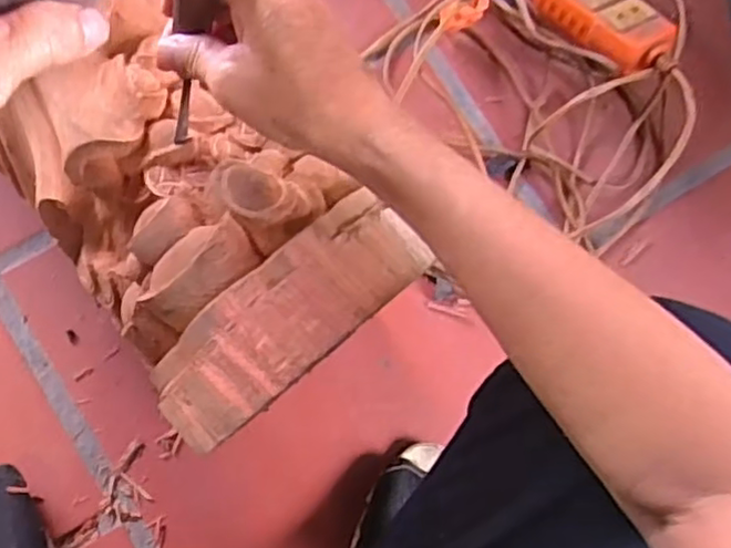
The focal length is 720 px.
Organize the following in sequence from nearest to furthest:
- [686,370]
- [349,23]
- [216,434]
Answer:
[686,370] < [216,434] < [349,23]

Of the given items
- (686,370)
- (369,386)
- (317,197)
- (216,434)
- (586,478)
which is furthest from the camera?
(369,386)

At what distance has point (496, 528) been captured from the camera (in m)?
0.383

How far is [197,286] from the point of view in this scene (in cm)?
41.4

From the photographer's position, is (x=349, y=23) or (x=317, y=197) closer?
(x=317, y=197)

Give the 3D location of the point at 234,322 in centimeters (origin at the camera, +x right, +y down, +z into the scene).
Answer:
(-7.7, 2.9, 40.8)

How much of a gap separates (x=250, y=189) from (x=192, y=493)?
0.352 m

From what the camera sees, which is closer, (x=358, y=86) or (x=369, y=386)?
(x=358, y=86)

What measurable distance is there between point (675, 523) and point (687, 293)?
1.840ft

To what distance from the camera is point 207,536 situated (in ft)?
2.110

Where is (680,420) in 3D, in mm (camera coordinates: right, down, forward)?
(123, 60, 306)

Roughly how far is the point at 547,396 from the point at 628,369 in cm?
3.6

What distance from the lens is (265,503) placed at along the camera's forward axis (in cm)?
65.9

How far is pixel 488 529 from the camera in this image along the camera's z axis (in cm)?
38.6

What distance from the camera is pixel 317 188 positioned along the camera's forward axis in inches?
17.74

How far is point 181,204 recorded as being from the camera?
0.428 m

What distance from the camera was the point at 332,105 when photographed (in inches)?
12.87

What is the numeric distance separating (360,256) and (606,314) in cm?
15.7

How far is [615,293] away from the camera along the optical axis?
0.320m

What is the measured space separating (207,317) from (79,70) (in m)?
0.197

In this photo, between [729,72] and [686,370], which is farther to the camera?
[729,72]

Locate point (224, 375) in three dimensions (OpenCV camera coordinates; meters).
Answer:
(-0.081, 0.059, 0.400)

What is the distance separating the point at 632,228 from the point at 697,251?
87 mm
